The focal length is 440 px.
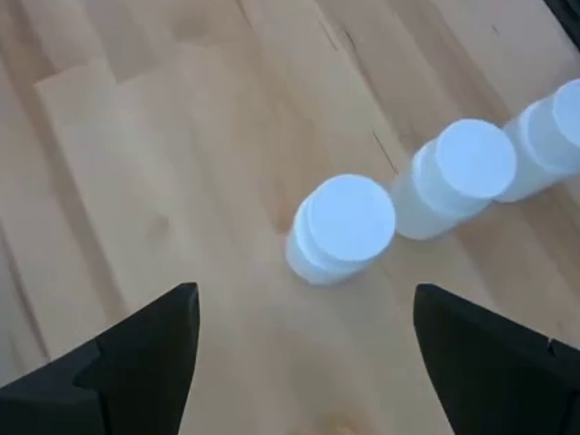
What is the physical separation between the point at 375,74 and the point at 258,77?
0.241ft

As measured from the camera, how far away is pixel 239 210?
0.810ft

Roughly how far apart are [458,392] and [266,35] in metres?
0.249

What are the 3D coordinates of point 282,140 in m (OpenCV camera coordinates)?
(-0.005, -0.046, 0.260)

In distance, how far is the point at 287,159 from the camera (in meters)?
0.257

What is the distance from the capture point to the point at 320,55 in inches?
10.94

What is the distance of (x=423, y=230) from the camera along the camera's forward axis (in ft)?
0.762

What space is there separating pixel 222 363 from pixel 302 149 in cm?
12.9

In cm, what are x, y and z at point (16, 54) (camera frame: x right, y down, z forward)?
(-17.0, -10.2, 26.3)

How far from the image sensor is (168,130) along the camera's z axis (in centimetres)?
25.6

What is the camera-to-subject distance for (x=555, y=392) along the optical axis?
63 millimetres

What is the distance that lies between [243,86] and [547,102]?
0.162 m

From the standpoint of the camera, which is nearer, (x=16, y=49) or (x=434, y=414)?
(x=434, y=414)

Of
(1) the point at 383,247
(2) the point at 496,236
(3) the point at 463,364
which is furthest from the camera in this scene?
(2) the point at 496,236

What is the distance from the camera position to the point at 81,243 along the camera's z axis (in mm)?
234

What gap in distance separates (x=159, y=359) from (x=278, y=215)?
176 millimetres

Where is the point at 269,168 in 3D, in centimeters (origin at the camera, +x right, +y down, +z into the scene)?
(-1.3, -2.9, 25.5)

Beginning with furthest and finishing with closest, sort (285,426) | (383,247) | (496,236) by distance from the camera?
1. (496,236)
2. (285,426)
3. (383,247)

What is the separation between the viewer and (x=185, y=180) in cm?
24.9

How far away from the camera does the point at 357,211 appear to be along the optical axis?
0.177m

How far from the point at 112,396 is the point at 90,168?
0.706ft

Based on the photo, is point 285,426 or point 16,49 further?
point 16,49

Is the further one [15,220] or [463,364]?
[15,220]
